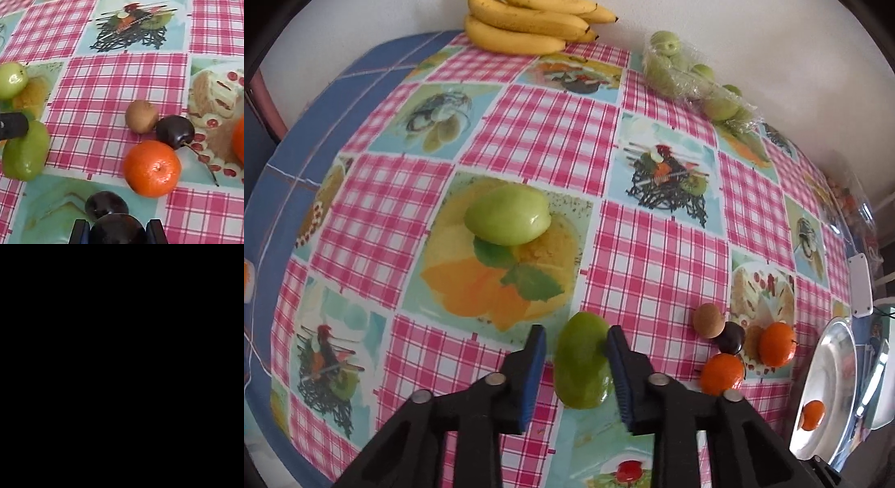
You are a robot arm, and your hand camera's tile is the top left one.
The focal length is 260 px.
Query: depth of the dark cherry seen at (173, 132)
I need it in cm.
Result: approximately 16.8 cm
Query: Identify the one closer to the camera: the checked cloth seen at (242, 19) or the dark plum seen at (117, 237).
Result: the dark plum
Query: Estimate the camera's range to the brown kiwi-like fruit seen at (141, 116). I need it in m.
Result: approximately 0.179 m
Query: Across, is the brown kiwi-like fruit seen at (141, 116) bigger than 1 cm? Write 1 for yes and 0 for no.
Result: 1
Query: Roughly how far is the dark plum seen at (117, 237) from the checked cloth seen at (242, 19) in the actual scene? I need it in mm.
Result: approximately 241 mm
